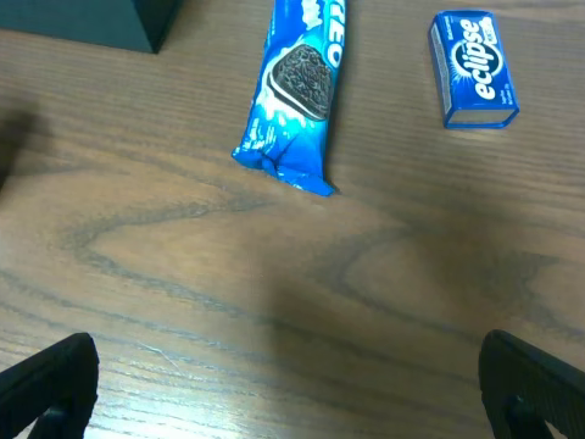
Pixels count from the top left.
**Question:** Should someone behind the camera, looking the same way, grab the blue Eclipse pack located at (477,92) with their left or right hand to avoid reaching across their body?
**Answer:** right

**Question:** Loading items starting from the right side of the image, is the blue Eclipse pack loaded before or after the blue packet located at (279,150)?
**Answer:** before

